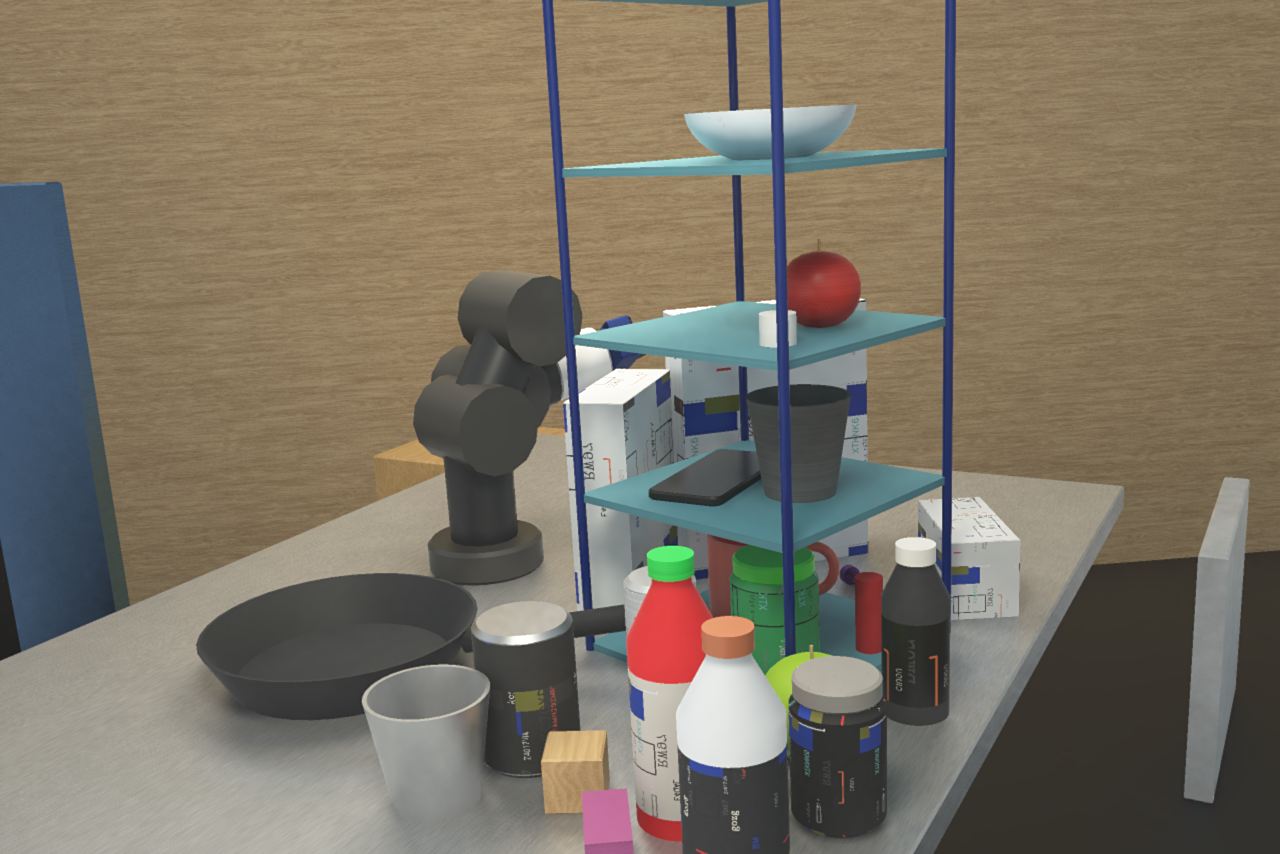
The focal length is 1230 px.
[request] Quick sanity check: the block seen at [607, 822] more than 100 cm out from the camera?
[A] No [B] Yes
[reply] A
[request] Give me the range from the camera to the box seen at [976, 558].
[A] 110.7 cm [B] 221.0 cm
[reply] A
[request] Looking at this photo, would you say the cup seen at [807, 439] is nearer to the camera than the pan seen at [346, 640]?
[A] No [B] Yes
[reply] B
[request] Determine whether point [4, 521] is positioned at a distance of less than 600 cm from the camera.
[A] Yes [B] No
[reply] A
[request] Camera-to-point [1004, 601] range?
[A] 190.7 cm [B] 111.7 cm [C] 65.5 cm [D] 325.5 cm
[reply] B
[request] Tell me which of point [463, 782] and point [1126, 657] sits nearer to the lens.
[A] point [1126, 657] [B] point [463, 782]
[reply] B
